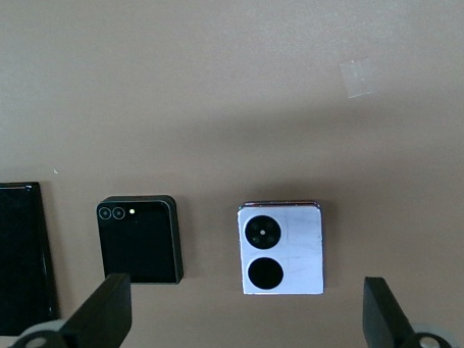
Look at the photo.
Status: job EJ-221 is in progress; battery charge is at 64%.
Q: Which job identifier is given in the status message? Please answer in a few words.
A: Job EJ-221.
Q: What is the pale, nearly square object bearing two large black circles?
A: It is a compact phone, apparently a folded flip phone.
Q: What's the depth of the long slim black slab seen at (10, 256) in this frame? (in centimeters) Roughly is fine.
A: 38 centimeters
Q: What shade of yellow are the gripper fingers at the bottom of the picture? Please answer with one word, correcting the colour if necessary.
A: Black.
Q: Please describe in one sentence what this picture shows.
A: A plain beige surface holds a compact black phone, a pale phone with two large round camera lenses, and a glossy black slab partly in view at the left, with two dark gripper fingers at the bottom edge.
